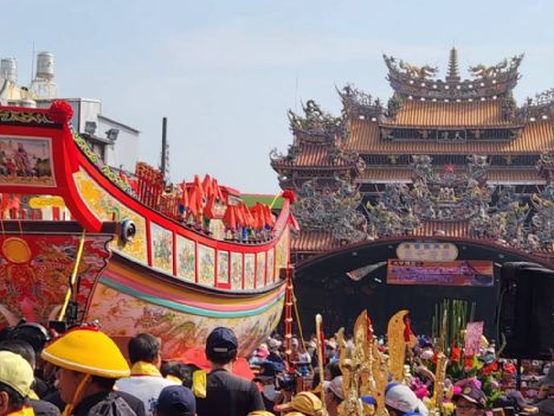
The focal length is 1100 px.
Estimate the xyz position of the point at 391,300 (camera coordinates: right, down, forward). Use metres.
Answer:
(4.08, 3.30, 39.34)

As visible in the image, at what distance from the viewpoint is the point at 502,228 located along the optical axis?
4008 centimetres

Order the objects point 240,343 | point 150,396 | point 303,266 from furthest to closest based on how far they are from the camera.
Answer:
point 303,266, point 240,343, point 150,396

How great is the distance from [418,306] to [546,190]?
7391 mm

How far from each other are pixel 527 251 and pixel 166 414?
35.5m

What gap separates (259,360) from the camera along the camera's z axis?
13.7 metres

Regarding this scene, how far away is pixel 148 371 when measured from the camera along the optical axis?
632cm

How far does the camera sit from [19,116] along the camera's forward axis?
12658 millimetres

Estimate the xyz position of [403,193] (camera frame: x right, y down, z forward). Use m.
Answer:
(4.83, -0.54, 42.21)

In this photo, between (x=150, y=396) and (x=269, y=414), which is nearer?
(x=269, y=414)

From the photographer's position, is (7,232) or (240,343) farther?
(240,343)

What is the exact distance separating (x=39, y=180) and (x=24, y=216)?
263cm

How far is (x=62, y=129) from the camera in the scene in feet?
41.9

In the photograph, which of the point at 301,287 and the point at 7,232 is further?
the point at 301,287

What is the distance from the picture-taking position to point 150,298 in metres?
15.3

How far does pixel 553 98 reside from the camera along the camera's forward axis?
4555 cm

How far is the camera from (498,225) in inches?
1578

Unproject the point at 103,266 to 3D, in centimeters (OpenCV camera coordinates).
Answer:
(-217, 73, 1369)

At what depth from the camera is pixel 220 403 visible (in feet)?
20.8

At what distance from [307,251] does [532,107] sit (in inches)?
490

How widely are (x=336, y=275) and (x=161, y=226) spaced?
2325 cm

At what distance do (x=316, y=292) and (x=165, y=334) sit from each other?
76.8 ft

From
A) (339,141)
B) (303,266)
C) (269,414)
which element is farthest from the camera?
(339,141)
